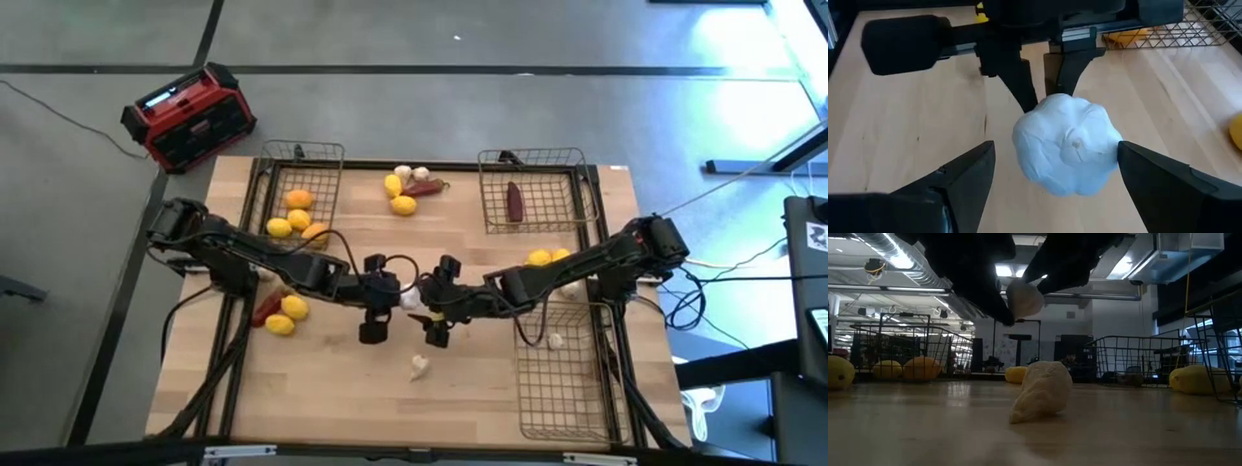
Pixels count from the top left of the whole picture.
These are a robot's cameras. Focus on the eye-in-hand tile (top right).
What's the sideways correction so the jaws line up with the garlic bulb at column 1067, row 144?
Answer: 0.2 inches right
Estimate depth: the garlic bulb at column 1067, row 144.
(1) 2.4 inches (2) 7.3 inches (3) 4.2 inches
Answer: (3)
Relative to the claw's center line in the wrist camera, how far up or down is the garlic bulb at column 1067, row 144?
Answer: 0.2 inches up
